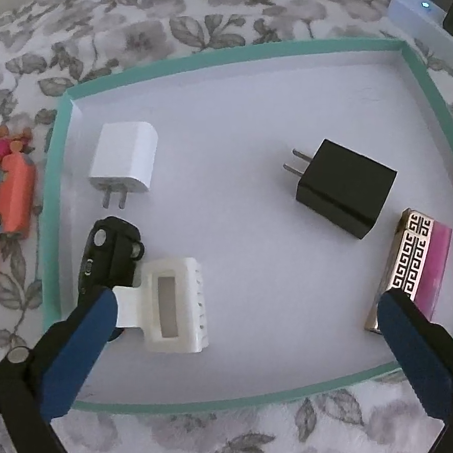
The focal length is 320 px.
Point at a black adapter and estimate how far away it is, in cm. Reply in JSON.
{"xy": [348, 188], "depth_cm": 17.5}
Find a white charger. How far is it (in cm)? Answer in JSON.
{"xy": [126, 146], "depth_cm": 19.3}
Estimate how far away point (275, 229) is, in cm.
19.7
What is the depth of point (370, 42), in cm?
22.4
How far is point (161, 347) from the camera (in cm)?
15.2
